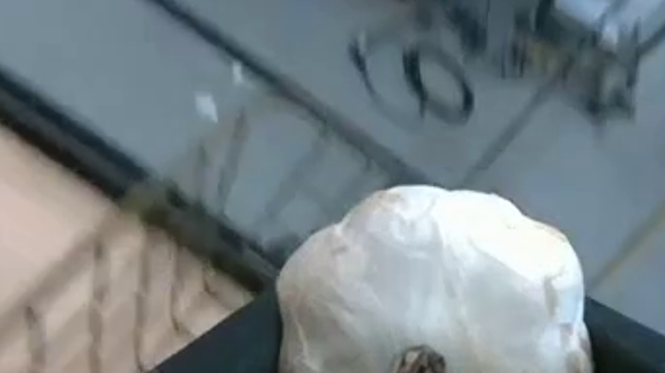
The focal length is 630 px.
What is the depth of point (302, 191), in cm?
153.1
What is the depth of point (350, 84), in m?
1.908
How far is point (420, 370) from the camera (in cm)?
8.5
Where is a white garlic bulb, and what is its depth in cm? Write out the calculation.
Position in the image: (436, 368)
Endpoints: (284, 341), (585, 334)
Span in pixels = sqrt((585 - 284)^2 + (341 - 334)^2) = 301 px
Real span: about 4.2 cm
Distance from the camera = focal length * real span / span in pixels = 630 * 4.2 / 301 = 8.8 cm
